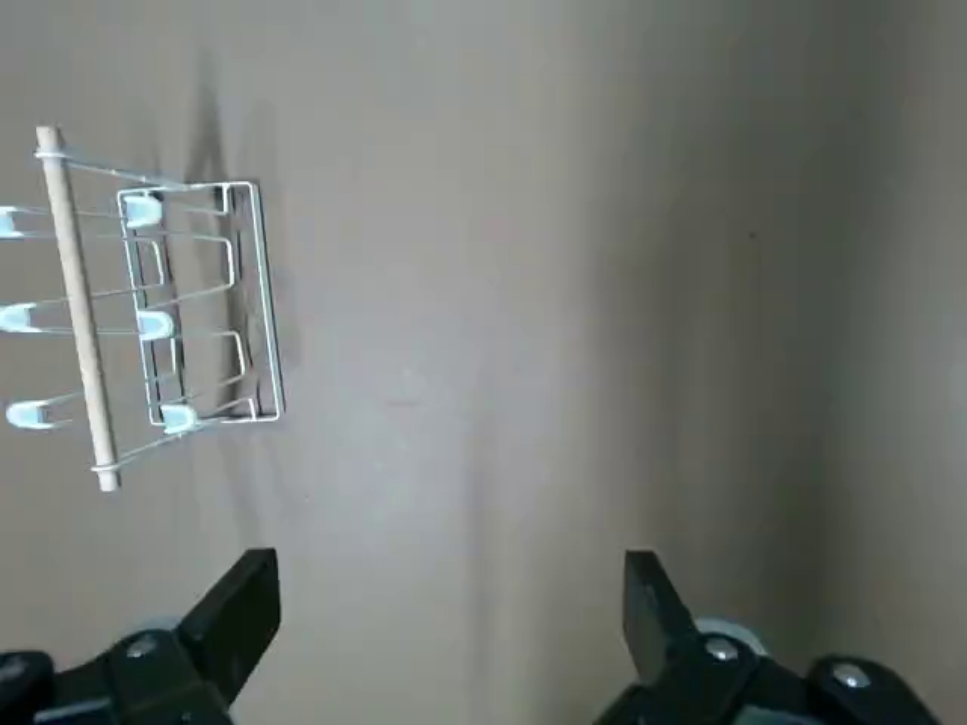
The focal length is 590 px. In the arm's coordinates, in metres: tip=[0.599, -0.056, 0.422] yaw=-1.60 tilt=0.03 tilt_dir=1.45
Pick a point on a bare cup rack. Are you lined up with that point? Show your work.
Bare cup rack: pixel (145, 203)
Going straight down, the gripper lands at: (497, 369)
Error right in the image ≈ -0.247 m
Error up in the image ≈ 0.137 m
Image right, in the arm's axes = (cos(yaw), sin(yaw)) = (cos(-1.60), sin(-1.60)) = (-0.029, -1.000)
Image up, in the arm's axes = (-sin(yaw), cos(yaw)) = (1.000, -0.029)
Move = error right × image right + error up × image up = -0.247 × (-0.029, -1.000) + 0.137 × (1.000, -0.029) = (0.144, 0.243) m
Target = tip + move = (0.599, -0.056) + (0.144, 0.243) = (0.743, 0.187) m
Distance to move = √(0.144² + 0.243²) = 0.282 m
Lined up (within 0.02 m)? 0.282 ≥ 0.02, so no
